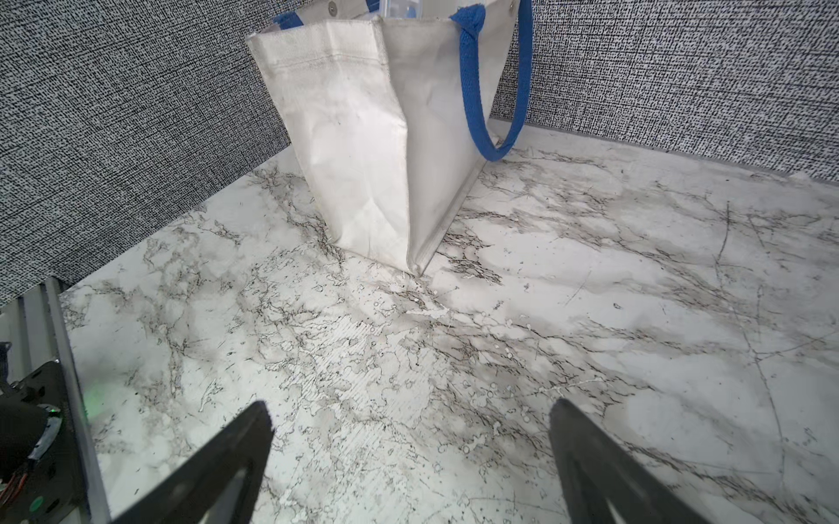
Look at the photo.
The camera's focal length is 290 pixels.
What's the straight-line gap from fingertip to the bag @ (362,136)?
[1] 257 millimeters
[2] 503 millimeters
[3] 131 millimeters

[1] 257 millimeters

